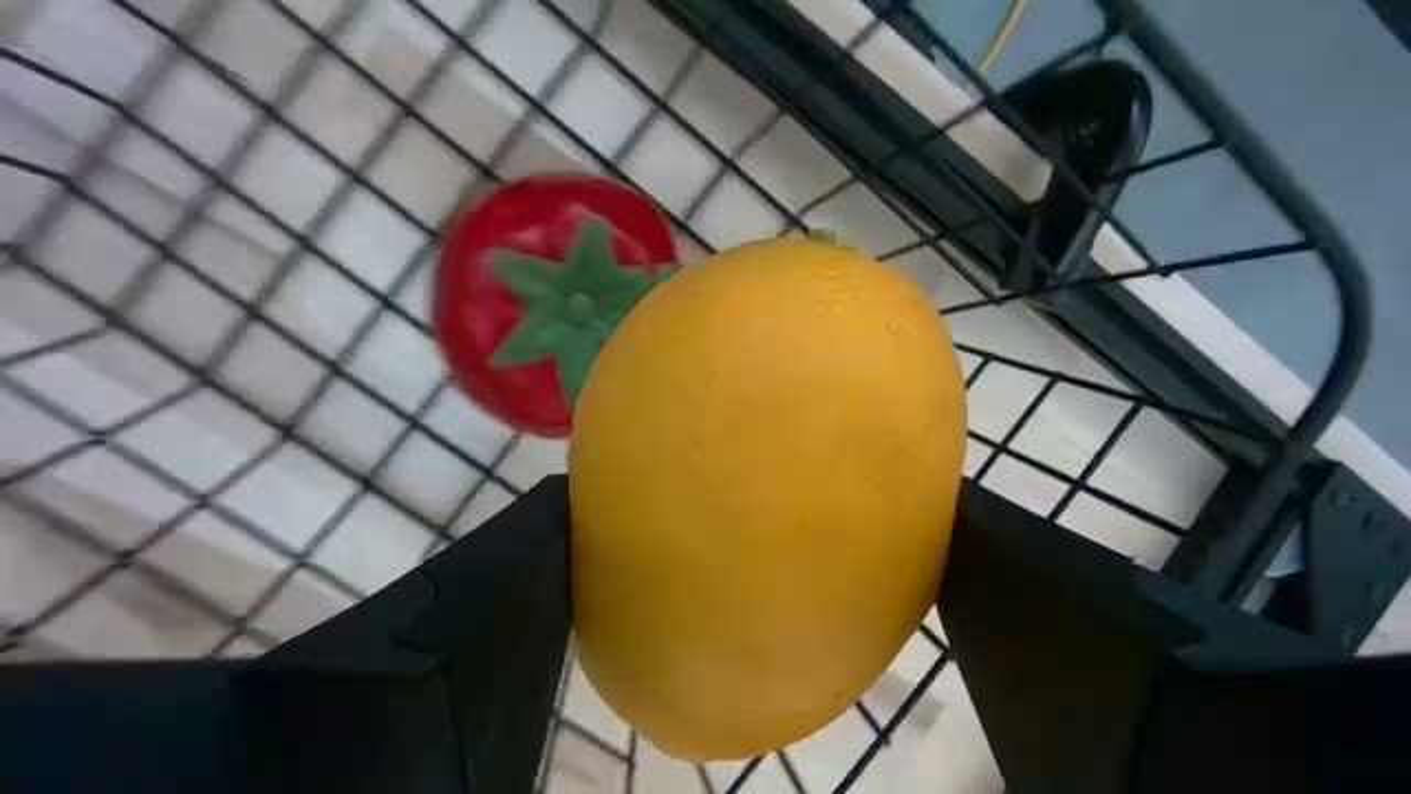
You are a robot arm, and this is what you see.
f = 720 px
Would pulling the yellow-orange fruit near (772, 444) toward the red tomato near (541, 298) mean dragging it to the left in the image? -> Yes
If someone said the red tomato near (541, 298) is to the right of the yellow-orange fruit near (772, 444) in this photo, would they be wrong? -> Yes
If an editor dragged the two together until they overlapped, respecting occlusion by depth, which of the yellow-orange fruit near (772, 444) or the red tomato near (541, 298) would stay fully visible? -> The yellow-orange fruit
